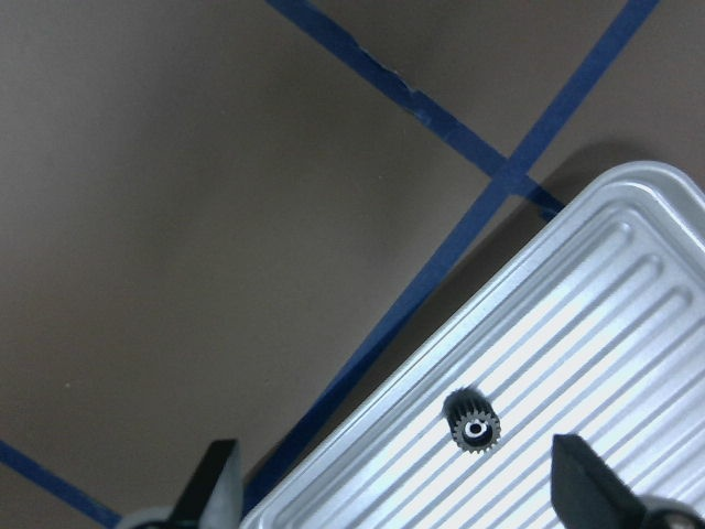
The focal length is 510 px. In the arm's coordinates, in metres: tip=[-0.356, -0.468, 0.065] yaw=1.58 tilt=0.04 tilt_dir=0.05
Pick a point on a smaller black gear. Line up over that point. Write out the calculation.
Smaller black gear: at (474, 421)
Going straight down, the gripper lands at: (380, 367)
Error right in the picture ≈ 0.042 m
Error up in the picture ≈ -0.024 m
Picture right, in the arm's axes = (cos(yaw), sin(yaw)) = (cos(1.58), sin(1.58)) = (-0.009, 1.000)
Picture up, in the arm's axes = (-sin(yaw), cos(yaw)) = (-1.000, -0.009)
Move = error right × picture right + error up × picture up = 0.042 × (-0.009, 1.000) + (-0.024) × (-1.000, -0.009) = (0.024, 0.042) m
New position = tip + move = (-0.356, -0.468) + (0.024, 0.042) = (-0.332, -0.426) m
Distance to move = √(0.024² + 0.042²) = 0.048 m
Already lined up (within 0.02 m)? 0.048 ≥ 0.02, so no
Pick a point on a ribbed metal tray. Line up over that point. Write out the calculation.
Ribbed metal tray: at (581, 341)
Going straight down, the gripper lands at: (380, 367)
Error right in the picture ≈ 0.090 m
Error up in the picture ≈ 0.010 m
Picture right, in the arm's axes = (cos(yaw), sin(yaw)) = (cos(1.58), sin(1.58)) = (-0.009, 1.000)
Picture up, in the arm's axes = (-sin(yaw), cos(yaw)) = (-1.000, -0.009)
Move = error right × picture right + error up × picture up = 0.090 × (-0.009, 1.000) + 0.010 × (-1.000, -0.009) = (-0.011, 0.090) m
New position = tip + move = (-0.356, -0.468) + (-0.011, 0.090) = (-0.367, -0.378) m
Distance to move = √((-0.011)² + 0.090²) = 0.091 m
Already lined up (within 0.02 m)? 0.091 ≥ 0.02, so no
